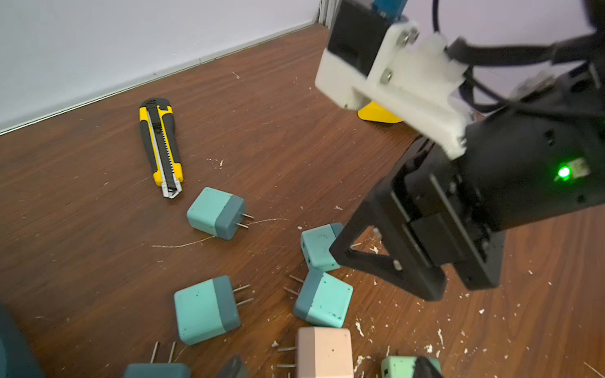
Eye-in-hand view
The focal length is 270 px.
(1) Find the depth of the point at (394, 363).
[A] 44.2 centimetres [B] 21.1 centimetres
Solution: [B] 21.1 centimetres
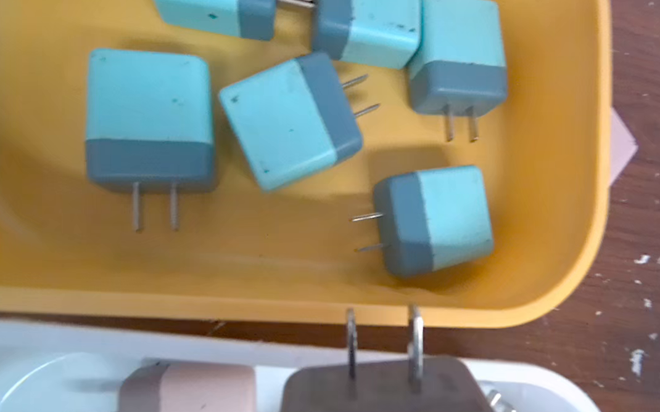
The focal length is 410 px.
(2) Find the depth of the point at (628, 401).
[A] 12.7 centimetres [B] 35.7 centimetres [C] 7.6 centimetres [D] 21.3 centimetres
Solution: [D] 21.3 centimetres
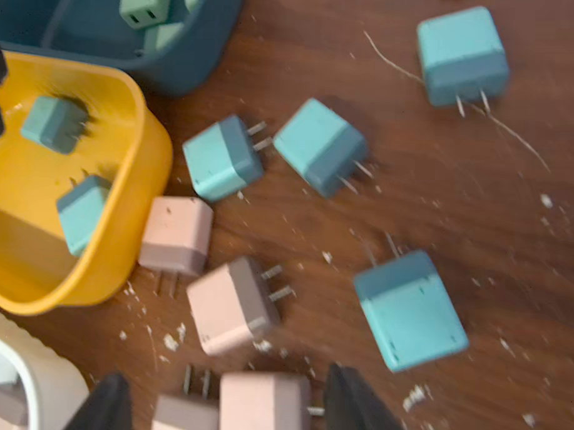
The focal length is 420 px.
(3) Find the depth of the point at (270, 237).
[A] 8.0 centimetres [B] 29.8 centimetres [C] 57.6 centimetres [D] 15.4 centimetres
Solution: [B] 29.8 centimetres
